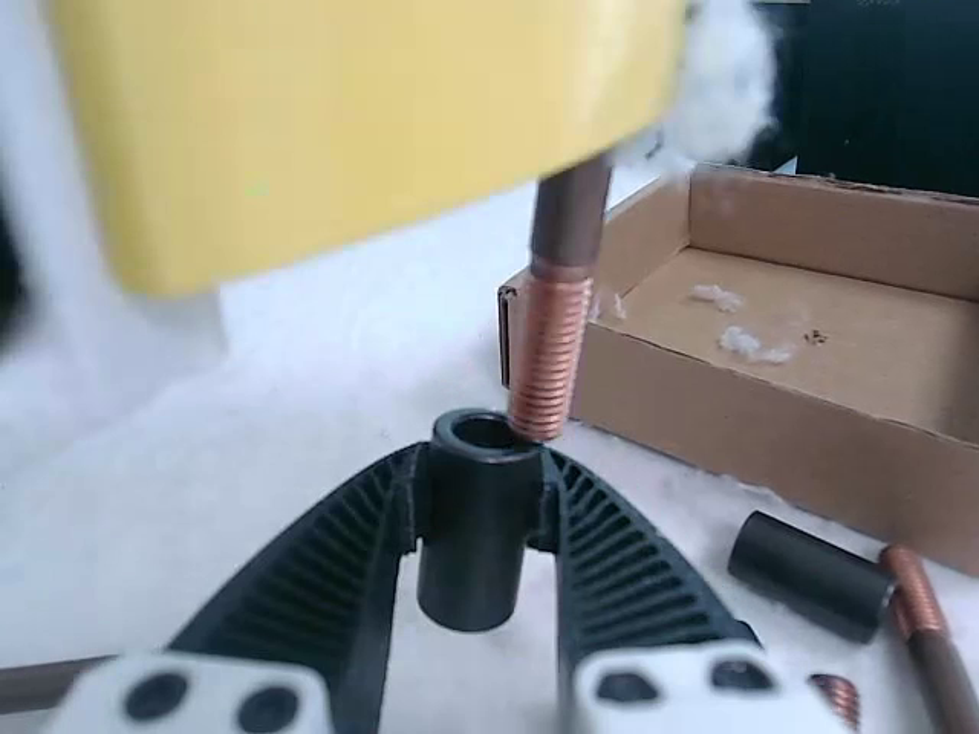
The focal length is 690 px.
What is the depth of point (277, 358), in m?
0.290
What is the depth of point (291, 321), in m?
0.315
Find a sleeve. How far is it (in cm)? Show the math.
Position in the image: (478, 554)
Endpoints: (459, 630), (490, 412)
Size in pixels = √((490 - 459)² + (630 - 412)²) = 220 px
Actual size ≈ 4.3 cm
Distance from the camera = focal length × actual size / size in pixels = 690 × 4.3 / 220 = 13.5 cm
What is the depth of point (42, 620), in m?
0.186
